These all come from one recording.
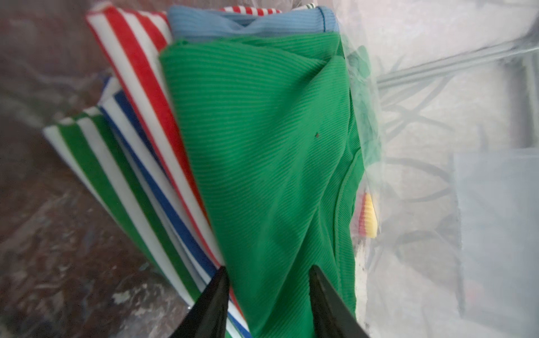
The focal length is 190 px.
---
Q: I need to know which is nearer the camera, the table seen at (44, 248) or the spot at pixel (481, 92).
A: The table seen at (44, 248)
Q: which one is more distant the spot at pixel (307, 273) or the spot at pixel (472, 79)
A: The spot at pixel (472, 79)
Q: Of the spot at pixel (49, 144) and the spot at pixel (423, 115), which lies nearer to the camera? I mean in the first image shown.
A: The spot at pixel (49, 144)
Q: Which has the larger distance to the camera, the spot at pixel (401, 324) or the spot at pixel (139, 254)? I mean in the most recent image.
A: The spot at pixel (401, 324)
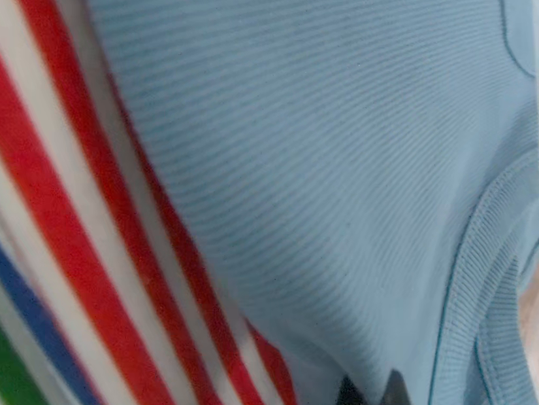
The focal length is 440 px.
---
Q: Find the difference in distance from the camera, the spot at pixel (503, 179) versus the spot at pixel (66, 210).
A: ~81 millimetres
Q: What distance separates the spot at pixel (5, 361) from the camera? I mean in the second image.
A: ~91 millimetres
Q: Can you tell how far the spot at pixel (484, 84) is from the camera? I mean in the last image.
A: ~143 millimetres
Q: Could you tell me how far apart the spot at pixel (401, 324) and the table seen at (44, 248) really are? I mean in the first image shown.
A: ~759 millimetres
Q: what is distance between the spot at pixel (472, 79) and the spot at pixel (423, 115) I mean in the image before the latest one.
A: ~133 millimetres
